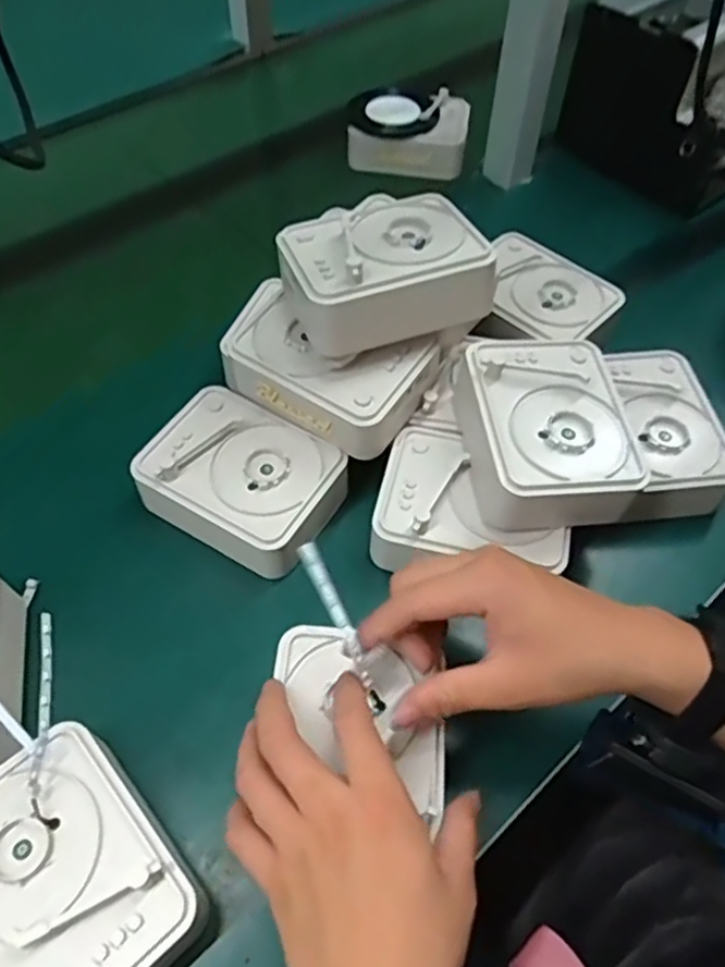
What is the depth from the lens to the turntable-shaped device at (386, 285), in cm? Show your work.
Edges: (286, 298), (492, 247)
Physical size parallel to the image plane ≈ 13.9 cm
Size in pixels = √((492 - 286)² + (298 - 247)²) = 212 px
Focal length ≈ 700 px
Depth = focal length × physical size / size in pixels = 700 × 13.9 / 212 = 45.9 cm
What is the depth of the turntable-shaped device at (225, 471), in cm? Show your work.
Edges: (159, 431), (324, 527)
Physical size parallel to the image plane ≈ 13.3 cm
Size in pixels = √((324 - 159)² + (527 - 431)²) = 191 px
Depth = focal length × physical size / size in pixels = 700 × 13.3 / 191 = 48.7 cm
